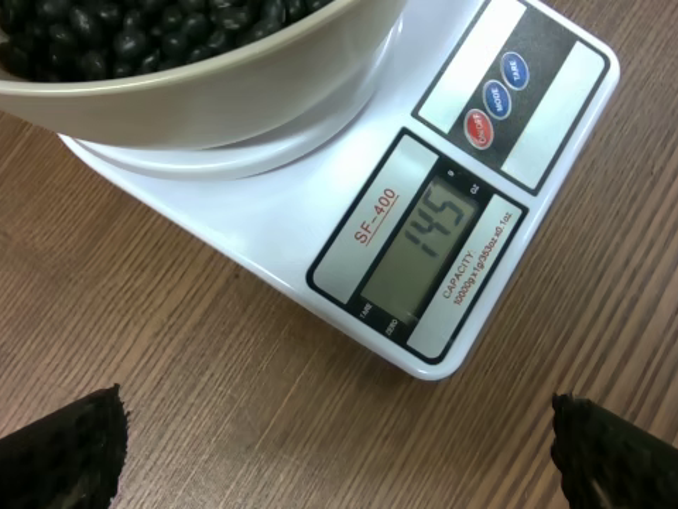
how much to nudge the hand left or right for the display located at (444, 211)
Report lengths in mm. Best guess: 34 mm to the right.
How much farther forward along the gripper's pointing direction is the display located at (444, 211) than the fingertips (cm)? About 8.5 cm, forward only.
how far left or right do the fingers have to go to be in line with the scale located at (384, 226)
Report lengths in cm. It comes to 1.3 cm to the right.
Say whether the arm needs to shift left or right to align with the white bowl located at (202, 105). My answer: left.
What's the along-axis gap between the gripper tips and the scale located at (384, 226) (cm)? 8.0 cm or so.
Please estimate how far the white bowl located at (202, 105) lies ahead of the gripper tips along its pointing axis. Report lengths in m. 0.029 m more.
